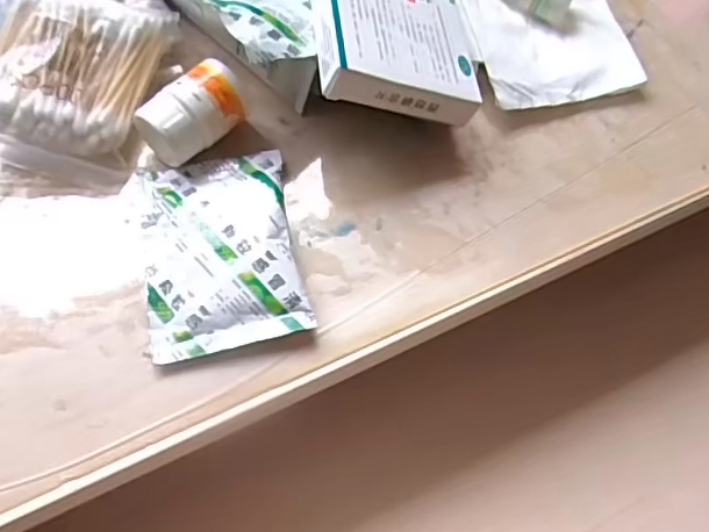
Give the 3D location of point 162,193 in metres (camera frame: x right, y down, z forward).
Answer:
(-0.091, -0.034, 0.312)

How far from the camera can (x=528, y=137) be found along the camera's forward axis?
1.104 feet

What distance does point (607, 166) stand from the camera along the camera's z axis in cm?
33.2

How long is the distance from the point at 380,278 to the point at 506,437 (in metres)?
0.130

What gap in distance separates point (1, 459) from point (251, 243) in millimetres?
132

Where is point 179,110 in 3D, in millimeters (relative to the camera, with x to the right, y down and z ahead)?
(-79, -70, 299)

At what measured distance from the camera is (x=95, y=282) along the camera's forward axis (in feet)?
0.970

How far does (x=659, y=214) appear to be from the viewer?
0.322 m

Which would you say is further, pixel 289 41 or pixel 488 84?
pixel 488 84

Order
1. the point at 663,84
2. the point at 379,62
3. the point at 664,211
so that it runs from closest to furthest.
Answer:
the point at 379,62 → the point at 664,211 → the point at 663,84

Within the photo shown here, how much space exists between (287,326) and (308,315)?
0.035 ft

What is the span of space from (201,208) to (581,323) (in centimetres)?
22.5

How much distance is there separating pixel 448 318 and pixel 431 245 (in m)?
0.036

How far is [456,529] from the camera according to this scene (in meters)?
0.349

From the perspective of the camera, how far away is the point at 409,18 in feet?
1.046

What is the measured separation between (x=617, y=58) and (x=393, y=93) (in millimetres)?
136

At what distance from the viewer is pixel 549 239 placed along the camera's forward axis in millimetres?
311

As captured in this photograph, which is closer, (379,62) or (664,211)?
(379,62)

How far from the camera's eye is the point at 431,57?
31.0cm

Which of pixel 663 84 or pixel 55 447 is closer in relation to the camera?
pixel 55 447

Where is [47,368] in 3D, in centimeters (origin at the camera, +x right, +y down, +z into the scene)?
(-13.0, 4.4, 28.0)

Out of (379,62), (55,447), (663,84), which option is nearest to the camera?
(55,447)

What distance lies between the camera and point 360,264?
0.995 ft
